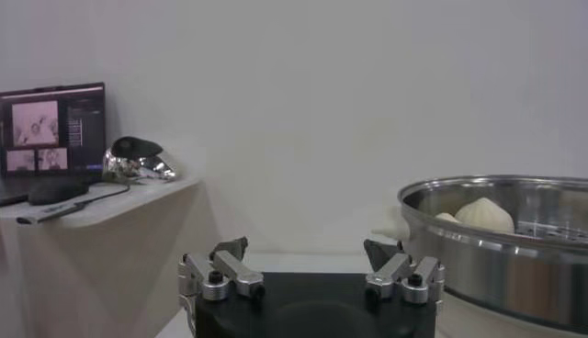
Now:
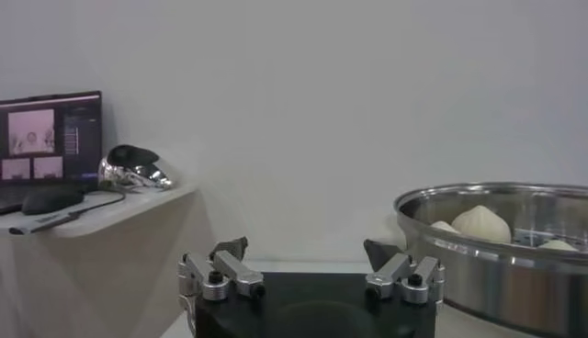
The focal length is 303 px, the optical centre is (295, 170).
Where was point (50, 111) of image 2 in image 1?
[54, 103]
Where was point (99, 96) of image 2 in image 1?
[102, 88]
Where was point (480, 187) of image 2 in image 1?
[484, 180]
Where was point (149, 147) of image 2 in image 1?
[153, 139]
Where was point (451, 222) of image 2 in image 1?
[455, 214]
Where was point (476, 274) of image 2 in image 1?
[479, 263]
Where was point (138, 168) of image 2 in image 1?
[141, 160]
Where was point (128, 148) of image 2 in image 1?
[131, 140]
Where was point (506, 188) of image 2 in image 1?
[510, 181]
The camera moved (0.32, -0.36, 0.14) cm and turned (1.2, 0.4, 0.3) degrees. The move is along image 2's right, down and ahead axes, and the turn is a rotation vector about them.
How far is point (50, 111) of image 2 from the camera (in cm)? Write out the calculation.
Match in image 1: (54, 103)
Lens distortion: small
With the camera's turn undone = (54, 103) rotated by (-1.2, -0.4, -0.3) degrees = (51, 111)
Shift in x = 51 − 50 = 1 px, too small to triangulate
Estimated depth ≈ 82.9 cm
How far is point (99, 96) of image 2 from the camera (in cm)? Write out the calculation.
Match in image 1: (102, 88)
Lens distortion: small
With the camera's turn undone = (102, 88) rotated by (-1.2, -0.4, -0.3) degrees = (100, 95)
Shift in x = 100 − 99 = 1 px, too small to triangulate
Estimated depth ≈ 79.4 cm
